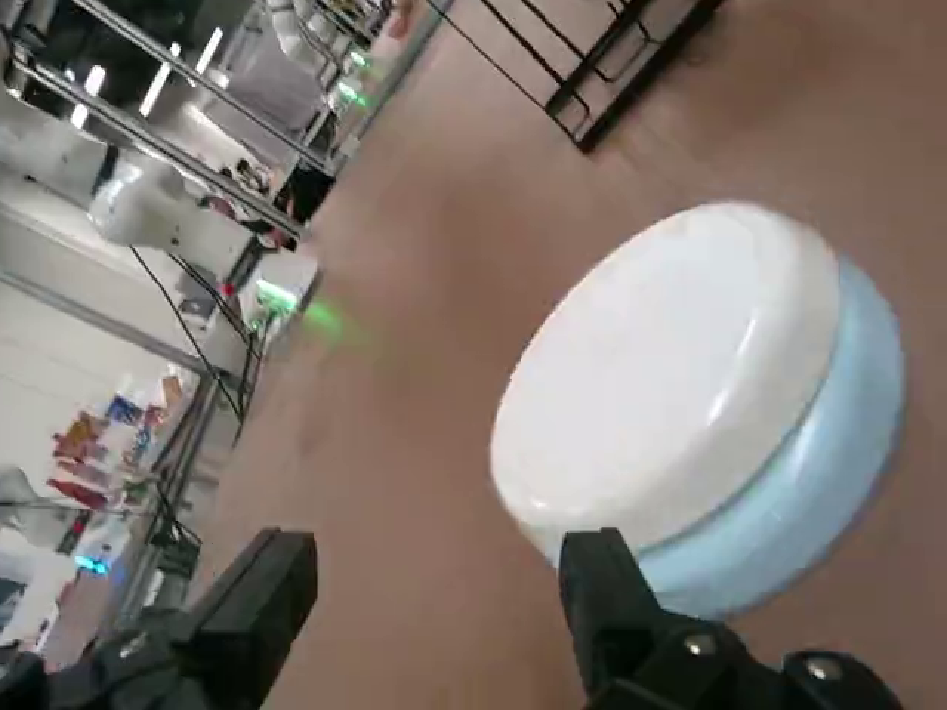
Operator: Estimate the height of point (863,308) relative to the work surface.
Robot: approx. 0.7 inches
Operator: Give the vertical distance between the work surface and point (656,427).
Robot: approx. 1.3 inches
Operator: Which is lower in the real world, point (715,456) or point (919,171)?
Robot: point (919,171)
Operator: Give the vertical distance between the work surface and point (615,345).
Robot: approx. 1.3 inches
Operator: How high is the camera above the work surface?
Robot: approx. 7.5 inches
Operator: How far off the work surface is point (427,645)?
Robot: approx. 0.0 inches
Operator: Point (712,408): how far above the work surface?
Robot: approx. 1.3 inches
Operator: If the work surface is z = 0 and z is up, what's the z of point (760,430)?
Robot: approx. 1.2 inches
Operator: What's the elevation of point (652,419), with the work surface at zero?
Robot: approx. 1.3 inches
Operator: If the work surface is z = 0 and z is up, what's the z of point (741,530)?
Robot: approx. 1.0 inches
